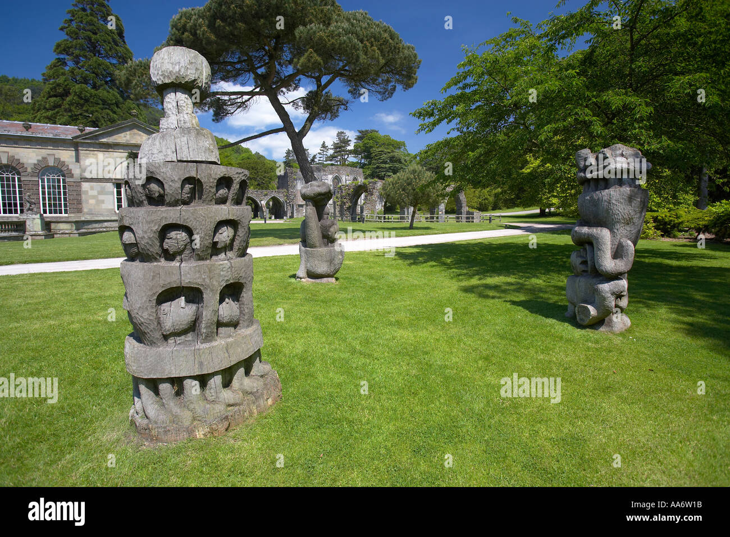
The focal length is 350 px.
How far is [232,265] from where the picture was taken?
3.23 metres

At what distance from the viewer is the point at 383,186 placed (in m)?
24.9

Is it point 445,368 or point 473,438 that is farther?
point 445,368

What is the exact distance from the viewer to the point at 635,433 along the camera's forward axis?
10.2 ft

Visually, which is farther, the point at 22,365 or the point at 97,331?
the point at 97,331

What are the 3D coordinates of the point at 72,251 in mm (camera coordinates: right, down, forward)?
(-11290, -662, 13711)

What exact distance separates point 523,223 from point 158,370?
1347 inches

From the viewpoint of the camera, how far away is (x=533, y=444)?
3.01 m

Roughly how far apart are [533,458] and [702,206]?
26510mm

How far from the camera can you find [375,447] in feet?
9.68

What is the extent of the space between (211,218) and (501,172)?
953cm

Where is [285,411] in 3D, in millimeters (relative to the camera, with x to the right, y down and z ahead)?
(-778, 1400, 3477)

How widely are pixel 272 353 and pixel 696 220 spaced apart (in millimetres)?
21778

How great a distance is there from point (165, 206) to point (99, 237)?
75.6 feet

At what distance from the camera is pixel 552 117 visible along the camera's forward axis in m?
8.28

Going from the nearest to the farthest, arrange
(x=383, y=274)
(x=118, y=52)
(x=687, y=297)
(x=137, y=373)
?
(x=137, y=373) < (x=687, y=297) < (x=383, y=274) < (x=118, y=52)

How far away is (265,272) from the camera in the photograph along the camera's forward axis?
9.87 meters

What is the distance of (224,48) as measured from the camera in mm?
14398

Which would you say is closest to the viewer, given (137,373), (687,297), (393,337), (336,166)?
(137,373)

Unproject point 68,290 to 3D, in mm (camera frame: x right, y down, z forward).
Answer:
(-6460, 471, 7727)

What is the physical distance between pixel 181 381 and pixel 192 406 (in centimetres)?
24

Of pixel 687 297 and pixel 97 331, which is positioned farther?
pixel 687 297

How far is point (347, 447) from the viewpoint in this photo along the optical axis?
2949mm
